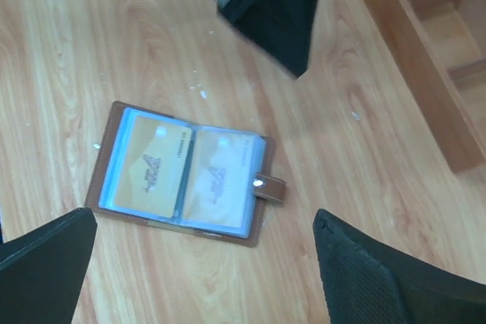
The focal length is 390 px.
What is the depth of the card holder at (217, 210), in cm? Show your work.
Physical size ≈ 17.0 cm
Opposite edges: (98, 155), (282, 199)
Apparent size = √((282 - 98)² + (199 - 155)²) = 189 px
Distance = focal length · physical size / apparent size = 390 · 17.0 / 189 = 35.1 cm
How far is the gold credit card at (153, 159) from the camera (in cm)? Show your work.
Physical size ≈ 8.5 cm
Opposite edges: (142, 211), (163, 121)
Apparent size = √((163 - 142)² + (211 - 121)²) = 92 px
Distance = focal length · physical size / apparent size = 390 · 8.5 / 92 = 36.0 cm
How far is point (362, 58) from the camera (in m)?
0.397
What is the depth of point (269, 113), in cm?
38.0
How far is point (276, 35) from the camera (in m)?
0.258
